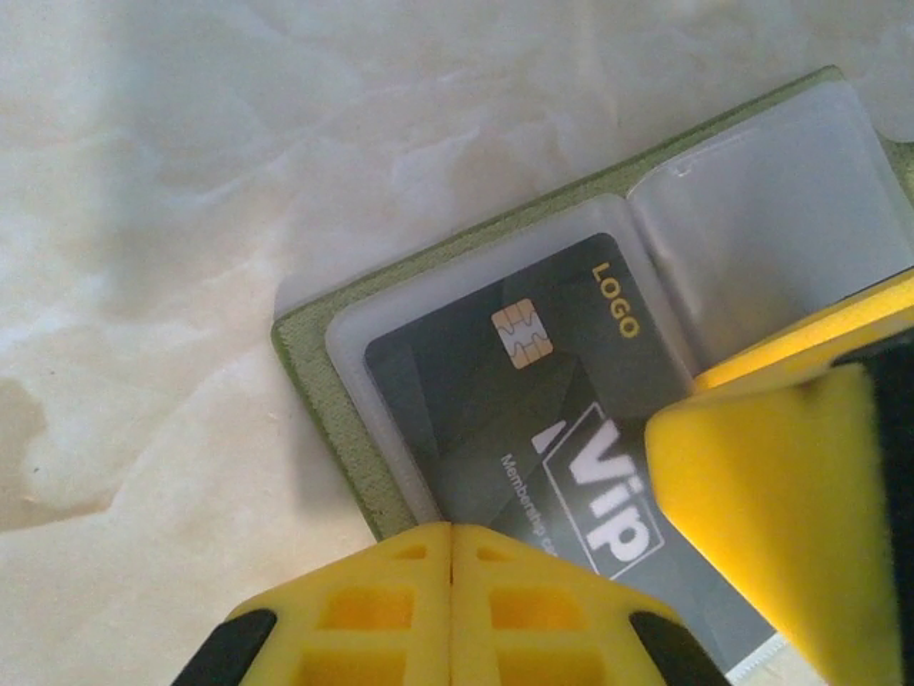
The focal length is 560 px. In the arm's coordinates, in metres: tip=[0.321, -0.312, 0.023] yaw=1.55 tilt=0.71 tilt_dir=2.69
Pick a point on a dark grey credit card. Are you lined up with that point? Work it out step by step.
Dark grey credit card: at (486, 372)
Spot straight below the gripper: (437, 545)
Gap right in the image: about 0.004 m
Gap up in the image: about 0.030 m
Image right, in the arm's axes = (cos(yaw), sin(yaw)) = (cos(1.55), sin(1.55)) = (0.021, 1.000)
Image up, in the arm's axes = (-sin(yaw), cos(yaw)) = (-1.000, 0.021)
Move = gap right * image right + gap up * image up = 0.004 * (0.021, 1.000) + 0.030 * (-1.000, 0.021) = (-0.030, 0.005) m
Goal = tip + move = (0.321, -0.312) + (-0.030, 0.005) = (0.291, -0.307) m
Distance to move = sqrt((-0.030)^2 + 0.005^2) = 0.030 m
Lined up (within 0.02 m)? 0.030 >= 0.02, so no
